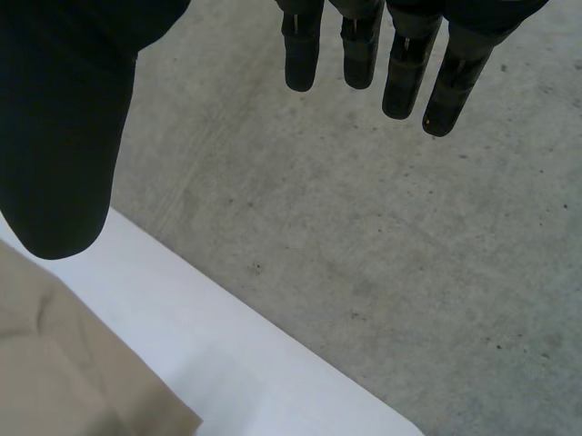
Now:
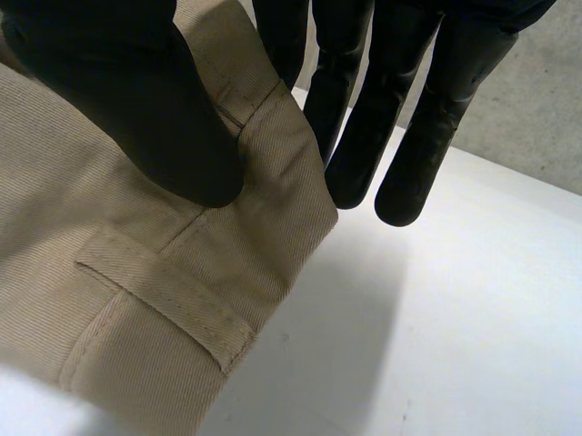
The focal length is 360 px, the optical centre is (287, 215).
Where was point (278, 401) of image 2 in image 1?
out of view
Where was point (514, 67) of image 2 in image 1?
[309, 268]
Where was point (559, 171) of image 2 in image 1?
[333, 352]
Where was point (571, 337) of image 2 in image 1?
out of view
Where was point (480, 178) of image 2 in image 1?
[270, 352]
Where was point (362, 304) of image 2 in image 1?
out of view
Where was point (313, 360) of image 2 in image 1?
out of view
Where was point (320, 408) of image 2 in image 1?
out of view
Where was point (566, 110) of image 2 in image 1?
[339, 308]
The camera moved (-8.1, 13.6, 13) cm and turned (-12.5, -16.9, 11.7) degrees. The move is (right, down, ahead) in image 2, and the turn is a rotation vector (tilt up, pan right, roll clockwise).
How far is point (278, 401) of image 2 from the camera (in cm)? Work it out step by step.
Same point in image 1: out of view, so can't triangulate
Depth by eye ≈ 21.8 cm
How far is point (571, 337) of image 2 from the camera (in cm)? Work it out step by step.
Same point in image 1: out of view, so can't triangulate
Depth by eye ≈ 29.6 cm
